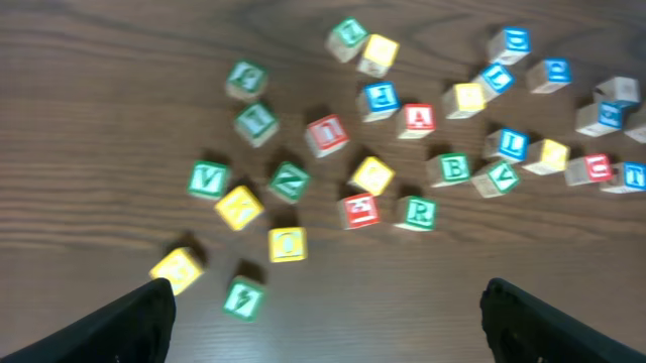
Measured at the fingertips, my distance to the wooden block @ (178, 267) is 22.7 centimeters.
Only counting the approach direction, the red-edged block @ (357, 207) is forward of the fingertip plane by 20.2 centimeters.
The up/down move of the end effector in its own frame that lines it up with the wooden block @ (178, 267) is 11.8 centimeters down.
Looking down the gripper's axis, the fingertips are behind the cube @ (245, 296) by 14.2 centimeters.
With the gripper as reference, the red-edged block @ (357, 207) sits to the right.
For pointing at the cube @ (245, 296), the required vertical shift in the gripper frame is down.
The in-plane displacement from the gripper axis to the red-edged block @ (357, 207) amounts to 3.1 centimeters right and 8.9 centimeters down.
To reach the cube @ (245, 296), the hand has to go left.
